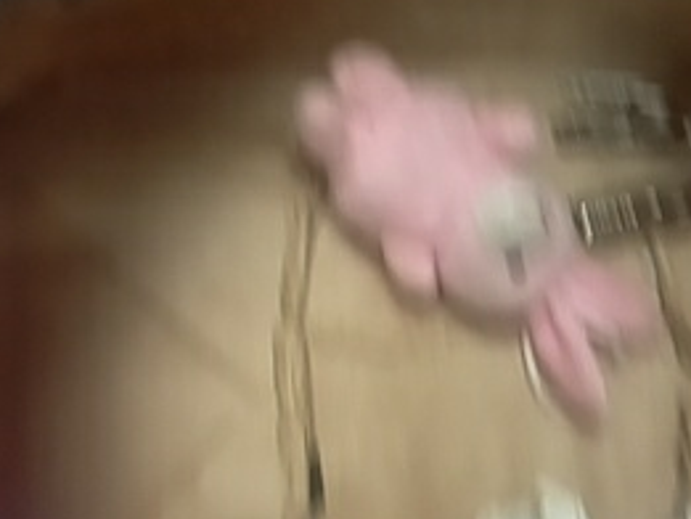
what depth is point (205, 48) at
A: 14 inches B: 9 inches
B
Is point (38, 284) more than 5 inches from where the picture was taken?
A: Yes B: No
A
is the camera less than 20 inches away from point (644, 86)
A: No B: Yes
B
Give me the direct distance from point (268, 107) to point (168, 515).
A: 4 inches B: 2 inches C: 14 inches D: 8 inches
A
